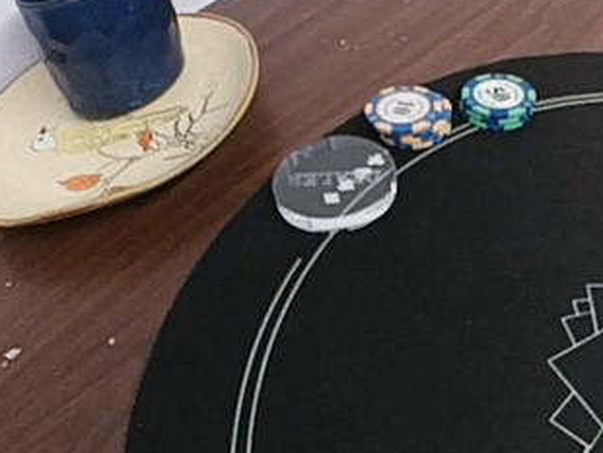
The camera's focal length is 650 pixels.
Query: From the camera, how far is the spot at (500, 195), in centimeters?
Result: Approximately 30 centimeters.
Query: checking depth order, the spot at (275, 49) or the spot at (477, 98) nearer the camera?
Result: That would be the spot at (477, 98).
Query: how much farther is the spot at (302, 2) compared to the spot at (284, 131)
(Unit: centimeters)
Result: by 11 centimeters
Query: How far is the spot at (67, 407) from me, looking through this camera, in centimeters?
Result: The depth is 27 centimeters.
Query: How distant is the spot at (302, 2) from the spot at (284, 131), in centimeters?
Result: Around 16 centimeters, point to point.
